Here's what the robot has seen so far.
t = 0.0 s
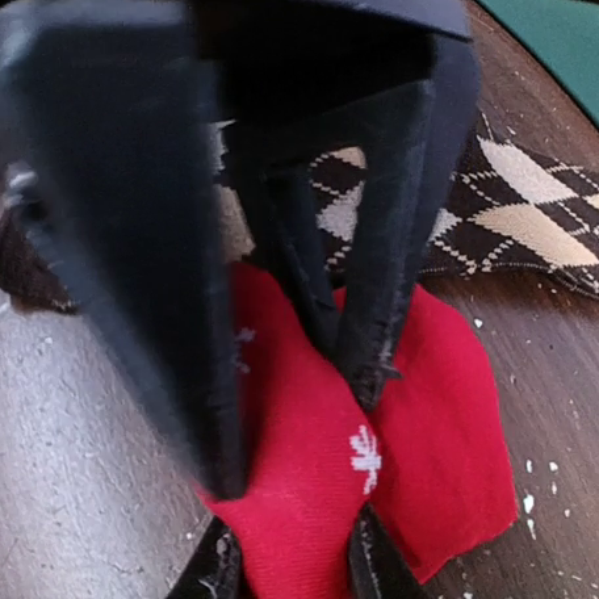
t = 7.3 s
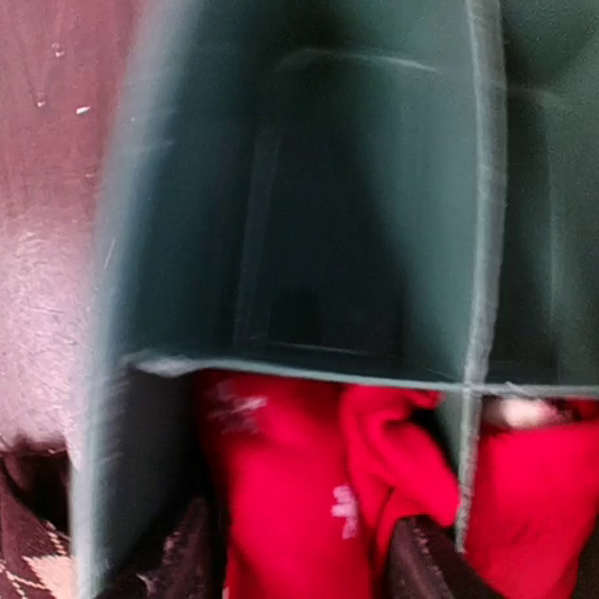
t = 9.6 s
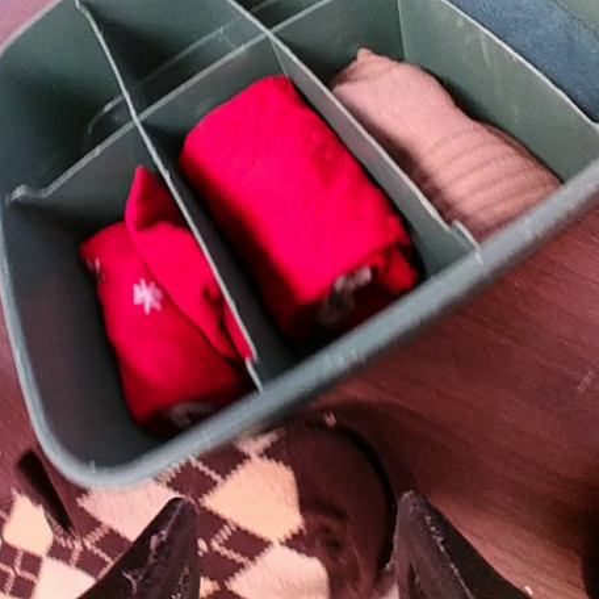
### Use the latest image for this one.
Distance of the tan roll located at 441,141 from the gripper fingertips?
4.5 inches

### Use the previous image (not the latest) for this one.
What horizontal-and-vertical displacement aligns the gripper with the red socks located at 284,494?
left 0.1 inches / up 0.7 inches

